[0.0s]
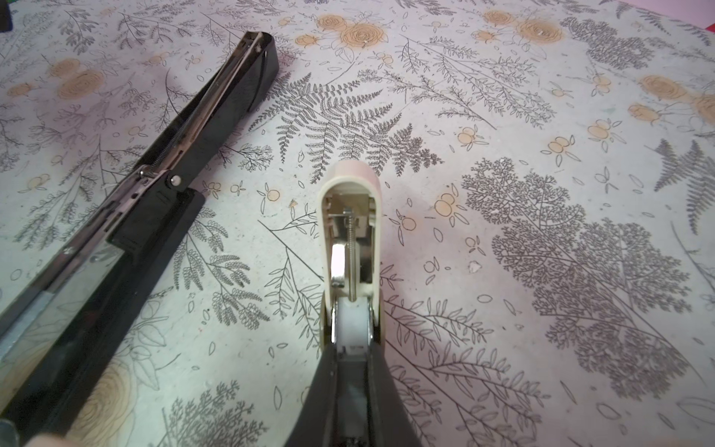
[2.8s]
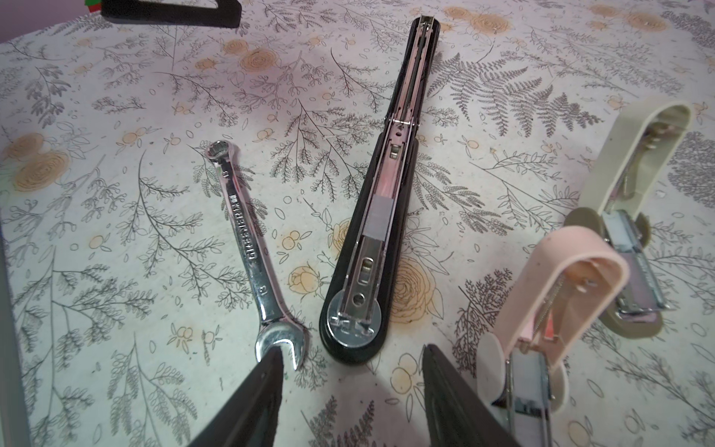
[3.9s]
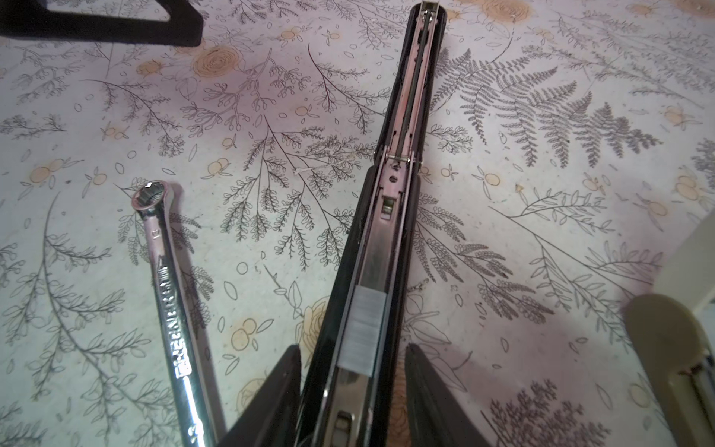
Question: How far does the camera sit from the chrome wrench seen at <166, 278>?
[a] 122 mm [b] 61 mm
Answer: [a]

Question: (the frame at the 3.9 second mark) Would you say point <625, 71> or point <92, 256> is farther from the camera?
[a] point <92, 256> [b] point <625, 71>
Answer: [b]

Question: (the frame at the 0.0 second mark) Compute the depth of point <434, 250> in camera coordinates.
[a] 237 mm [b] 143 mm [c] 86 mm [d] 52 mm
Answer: [b]

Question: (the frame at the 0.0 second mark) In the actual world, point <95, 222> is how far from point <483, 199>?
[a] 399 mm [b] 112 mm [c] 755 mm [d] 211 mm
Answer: [d]

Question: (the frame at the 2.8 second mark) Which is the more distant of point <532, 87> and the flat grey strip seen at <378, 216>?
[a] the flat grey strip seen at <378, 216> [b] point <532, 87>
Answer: [b]

